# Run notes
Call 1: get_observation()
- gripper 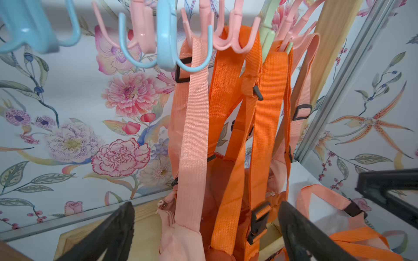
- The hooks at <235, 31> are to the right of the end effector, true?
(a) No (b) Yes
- (b)
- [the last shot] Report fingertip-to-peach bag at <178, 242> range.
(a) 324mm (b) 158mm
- (b)
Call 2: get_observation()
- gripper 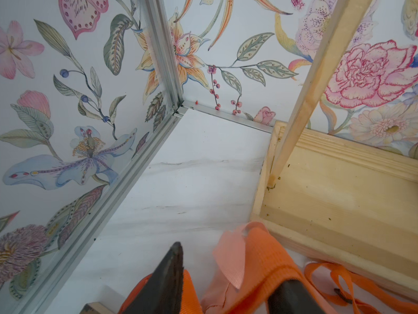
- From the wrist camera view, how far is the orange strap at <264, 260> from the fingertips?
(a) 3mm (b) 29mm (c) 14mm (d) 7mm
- (b)
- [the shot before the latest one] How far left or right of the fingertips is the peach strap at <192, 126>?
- 16mm left
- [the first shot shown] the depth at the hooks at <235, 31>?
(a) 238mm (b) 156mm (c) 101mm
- (b)
